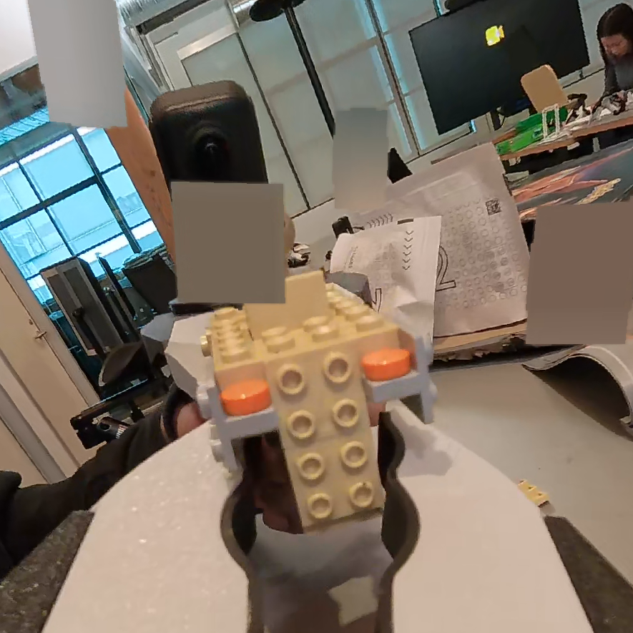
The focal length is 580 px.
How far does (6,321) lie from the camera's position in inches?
147.37

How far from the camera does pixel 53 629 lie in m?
0.07

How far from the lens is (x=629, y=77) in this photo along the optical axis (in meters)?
3.41

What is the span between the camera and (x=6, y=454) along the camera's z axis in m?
2.91

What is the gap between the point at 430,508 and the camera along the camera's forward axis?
0.297ft

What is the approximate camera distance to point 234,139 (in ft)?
0.89

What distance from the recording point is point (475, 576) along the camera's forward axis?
0.08 metres
